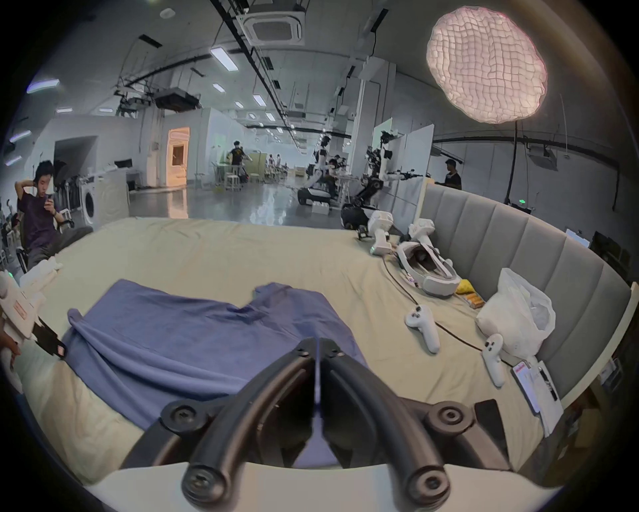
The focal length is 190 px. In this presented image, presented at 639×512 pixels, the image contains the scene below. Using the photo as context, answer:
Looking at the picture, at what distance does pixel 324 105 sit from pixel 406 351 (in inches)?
318.58

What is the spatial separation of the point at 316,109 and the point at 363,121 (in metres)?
2.443

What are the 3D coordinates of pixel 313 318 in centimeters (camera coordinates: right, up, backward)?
(-1.2, -12.8, -37.3)

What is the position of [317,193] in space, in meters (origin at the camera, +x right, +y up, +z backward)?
(-0.047, 1.292, -3.760)

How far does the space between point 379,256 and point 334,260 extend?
0.709ft

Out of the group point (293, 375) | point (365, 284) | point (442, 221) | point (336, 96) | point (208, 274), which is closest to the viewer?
point (293, 375)

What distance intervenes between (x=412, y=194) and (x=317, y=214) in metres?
1.683

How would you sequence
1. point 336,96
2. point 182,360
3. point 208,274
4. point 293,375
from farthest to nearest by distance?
1. point 336,96
2. point 208,274
3. point 182,360
4. point 293,375

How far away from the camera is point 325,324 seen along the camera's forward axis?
365mm

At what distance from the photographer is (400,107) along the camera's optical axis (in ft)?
16.428

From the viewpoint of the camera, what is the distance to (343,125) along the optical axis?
5.936 meters

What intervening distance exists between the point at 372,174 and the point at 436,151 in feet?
23.345

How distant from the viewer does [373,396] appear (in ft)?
0.182

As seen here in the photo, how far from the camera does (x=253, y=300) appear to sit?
391 mm

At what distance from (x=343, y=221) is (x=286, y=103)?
251.97 inches

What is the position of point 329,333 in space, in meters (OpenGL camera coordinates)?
(0.019, -0.149, -0.347)

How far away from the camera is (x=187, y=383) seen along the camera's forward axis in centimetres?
20.3

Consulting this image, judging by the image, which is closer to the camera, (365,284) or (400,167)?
(365,284)

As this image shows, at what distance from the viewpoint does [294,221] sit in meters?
2.818

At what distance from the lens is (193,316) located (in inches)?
12.92

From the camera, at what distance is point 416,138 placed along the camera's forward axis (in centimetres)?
236.8

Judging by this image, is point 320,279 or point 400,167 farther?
point 400,167
